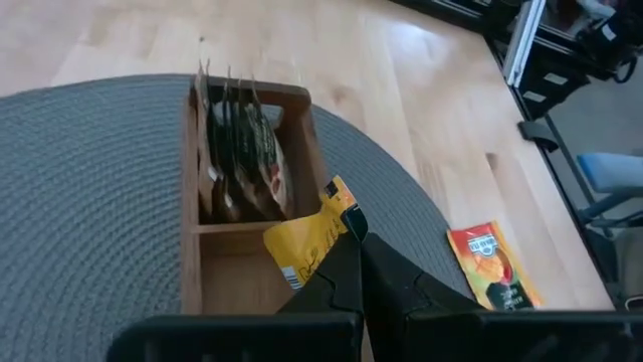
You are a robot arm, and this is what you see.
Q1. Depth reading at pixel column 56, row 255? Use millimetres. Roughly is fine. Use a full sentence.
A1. From the viewpoint of this photo, pixel column 56, row 255 is 163 mm away.

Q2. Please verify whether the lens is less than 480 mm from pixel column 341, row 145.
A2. yes

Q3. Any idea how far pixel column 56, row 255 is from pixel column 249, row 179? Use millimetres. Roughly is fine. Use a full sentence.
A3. The Euclidean distance from pixel column 56, row 255 to pixel column 249, row 179 measures 107 mm.

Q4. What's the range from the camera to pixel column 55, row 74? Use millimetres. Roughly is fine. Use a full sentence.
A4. From the look of it, pixel column 55, row 74 is 219 mm from the camera.

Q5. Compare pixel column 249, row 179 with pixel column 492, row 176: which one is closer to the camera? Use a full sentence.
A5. From the camera's viewpoint, the closer of pixel column 249, row 179 and pixel column 492, row 176 is pixel column 249, row 179.

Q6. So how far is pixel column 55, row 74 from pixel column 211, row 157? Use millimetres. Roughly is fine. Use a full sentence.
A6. Taking depth into account, pixel column 55, row 74 and pixel column 211, row 157 are 160 mm apart.

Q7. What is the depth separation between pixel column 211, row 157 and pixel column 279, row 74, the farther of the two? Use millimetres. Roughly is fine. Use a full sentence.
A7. The range offset of pixel column 279, row 74 beyond pixel column 211, row 157 is 146 mm.

